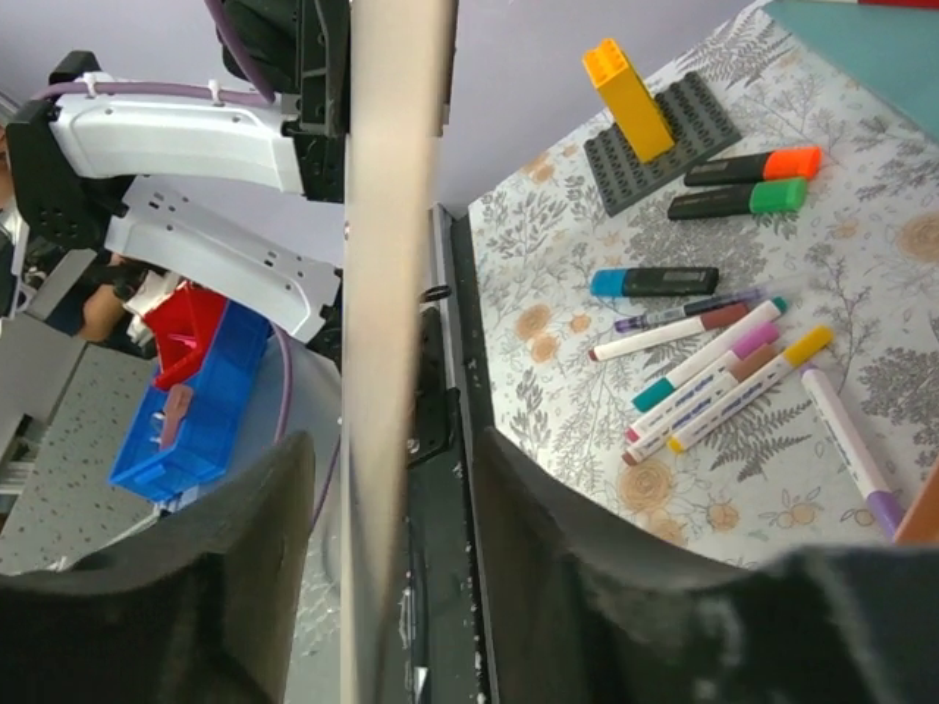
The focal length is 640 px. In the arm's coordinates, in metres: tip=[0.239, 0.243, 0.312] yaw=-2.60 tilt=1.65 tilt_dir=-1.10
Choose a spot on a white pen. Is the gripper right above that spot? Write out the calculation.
White pen: at (816, 341)
Where the gripper would land: below the image
Offset right in the image: about 0.096 m
Offset up in the image: about 0.201 m
Image right, in the arm's axes = (cos(yaw), sin(yaw)) = (cos(-2.60), sin(-2.60)) = (-0.857, -0.516)
Image up, in the arm's axes = (-sin(yaw), cos(yaw)) = (0.516, -0.857)
Move = offset right * image right + offset up * image up = 0.096 * (-0.857, -0.516) + 0.201 * (0.516, -0.857) = (0.021, -0.222) m
Goal = tip + move = (0.239, 0.243) + (0.021, -0.222) = (0.260, 0.021) m
Length of the move = sqrt(0.021^2 + (-0.222)^2) = 0.223 m
Lined up (within 0.02 m)? 0.223 >= 0.02, so no
